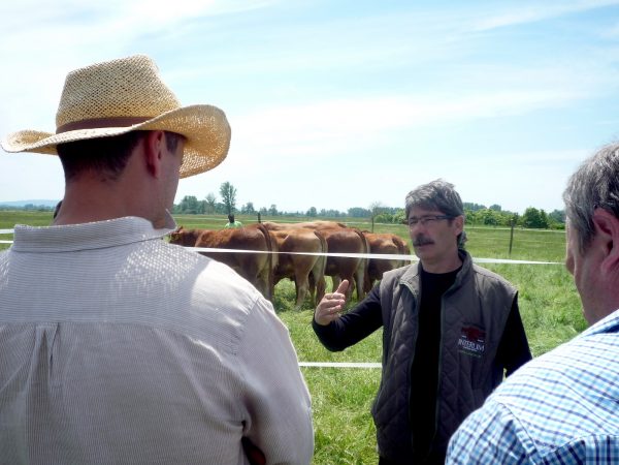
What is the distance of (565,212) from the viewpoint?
123 centimetres

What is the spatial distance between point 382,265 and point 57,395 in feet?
39.7

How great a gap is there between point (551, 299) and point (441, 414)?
8.74 meters

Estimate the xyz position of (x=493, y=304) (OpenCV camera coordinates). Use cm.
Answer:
(83, 32, 259)

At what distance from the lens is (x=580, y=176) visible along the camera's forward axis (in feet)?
3.85

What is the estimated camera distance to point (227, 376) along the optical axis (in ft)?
4.00

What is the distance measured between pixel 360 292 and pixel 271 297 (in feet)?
6.61

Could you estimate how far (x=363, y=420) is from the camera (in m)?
4.75

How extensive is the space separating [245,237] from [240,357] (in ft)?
37.6

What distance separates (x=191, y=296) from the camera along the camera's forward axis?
4.03 ft

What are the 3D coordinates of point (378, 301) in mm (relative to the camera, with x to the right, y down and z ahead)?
(342, 342, 2881)

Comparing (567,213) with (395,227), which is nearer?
(567,213)

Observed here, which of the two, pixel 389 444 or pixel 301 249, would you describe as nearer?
pixel 389 444

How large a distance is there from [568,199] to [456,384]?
4.79 ft

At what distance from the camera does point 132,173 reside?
1358mm

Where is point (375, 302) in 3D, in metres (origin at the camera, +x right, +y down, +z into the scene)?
(0.33, 0.35, 2.88)

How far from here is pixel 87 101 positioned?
4.94 feet

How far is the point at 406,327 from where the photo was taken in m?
2.59

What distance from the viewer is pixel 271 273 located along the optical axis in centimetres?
1224

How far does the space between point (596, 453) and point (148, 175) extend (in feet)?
3.52

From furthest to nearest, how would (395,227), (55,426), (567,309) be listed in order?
(395,227) → (567,309) → (55,426)

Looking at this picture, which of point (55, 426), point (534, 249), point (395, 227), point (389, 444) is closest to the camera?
point (55, 426)

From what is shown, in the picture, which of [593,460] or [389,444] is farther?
[389,444]
